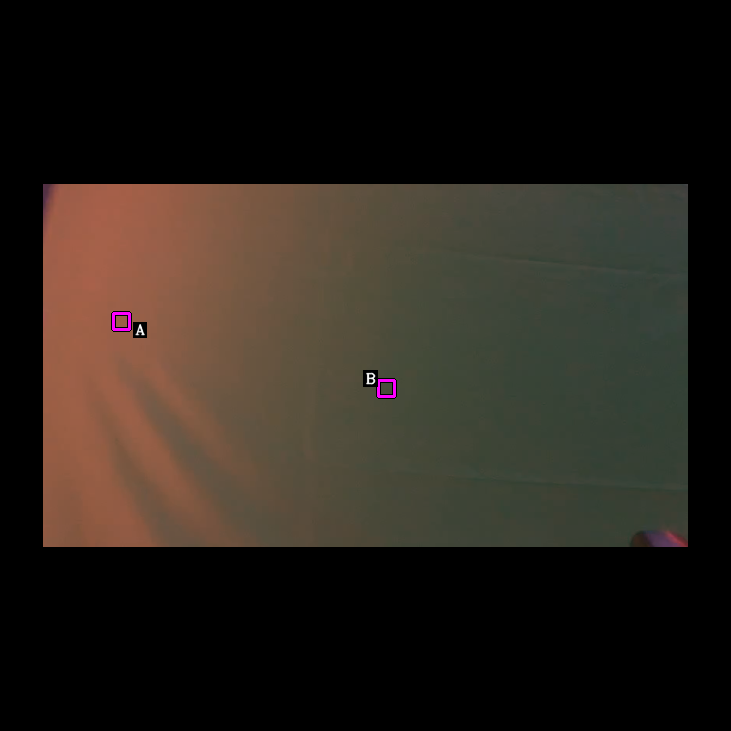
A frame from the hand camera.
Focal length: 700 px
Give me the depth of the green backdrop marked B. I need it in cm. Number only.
74.2
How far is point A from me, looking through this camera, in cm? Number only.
75.4
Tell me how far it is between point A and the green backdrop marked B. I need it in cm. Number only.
28.4
